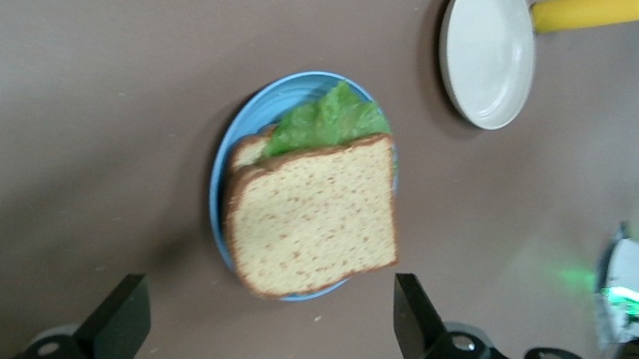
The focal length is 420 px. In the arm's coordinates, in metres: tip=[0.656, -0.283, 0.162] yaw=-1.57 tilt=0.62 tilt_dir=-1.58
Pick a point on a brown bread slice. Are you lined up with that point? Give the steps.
Brown bread slice: pixel (311, 214)
Spot straight below the gripper: (148, 195)
Gap right in the image ≈ 0.109 m
Gap up in the image ≈ -0.022 m
Image right, in the arm's axes = (cos(yaw), sin(yaw)) = (cos(-1.57), sin(-1.57)) = (0.001, -1.000)
Image up, in the arm's axes = (-sin(yaw), cos(yaw)) = (1.000, 0.001)
Move = gap right · image right + gap up · image up = 0.109 · (0.001, -1.000) + (-0.022) · (1.000, 0.001) = (-0.022, -0.109) m
Target = tip + move = (0.656, -0.283) + (-0.022, -0.109) = (0.634, -0.392) m
Length of the move = √((-0.022)² + (-0.109)²) = 0.111 m
Lined up (within 0.02 m)? 0.111 ≥ 0.02, so no
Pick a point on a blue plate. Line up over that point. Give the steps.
Blue plate: pixel (301, 88)
Spot straight below the gripper: (148, 195)
Gap right in the image ≈ 0.134 m
Gap up in the image ≈ 0.076 m
Image right, in the arm's axes = (cos(yaw), sin(yaw)) = (cos(-1.57), sin(-1.57)) = (0.001, -1.000)
Image up, in the arm's axes = (-sin(yaw), cos(yaw)) = (1.000, 0.001)
Move = gap right · image right + gap up · image up = 0.134 · (0.001, -1.000) + 0.076 · (1.000, 0.001) = (0.076, -0.134) m
Target = tip + move = (0.656, -0.283) + (0.076, -0.134) = (0.732, -0.417) m
Length of the move = √(0.076² + (-0.134)²) = 0.154 m
Lined up to begin with (within 0.02 m)? 0.154 ≥ 0.02, so no
